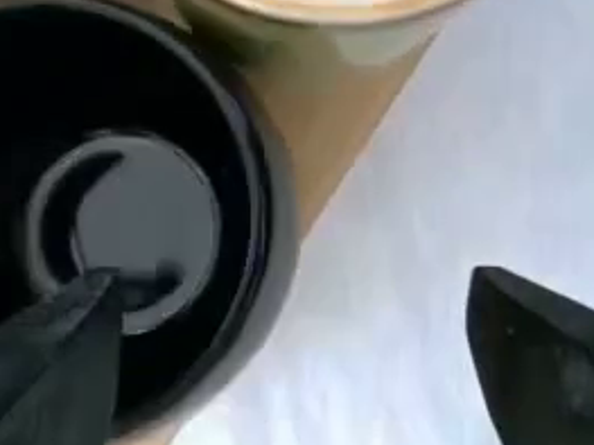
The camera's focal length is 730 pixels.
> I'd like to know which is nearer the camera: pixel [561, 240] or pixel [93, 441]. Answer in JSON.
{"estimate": "pixel [93, 441]"}
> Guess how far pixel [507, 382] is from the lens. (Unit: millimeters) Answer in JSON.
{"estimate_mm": 98}
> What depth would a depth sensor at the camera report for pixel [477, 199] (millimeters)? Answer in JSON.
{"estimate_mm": 381}
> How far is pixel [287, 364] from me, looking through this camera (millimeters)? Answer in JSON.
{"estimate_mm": 379}
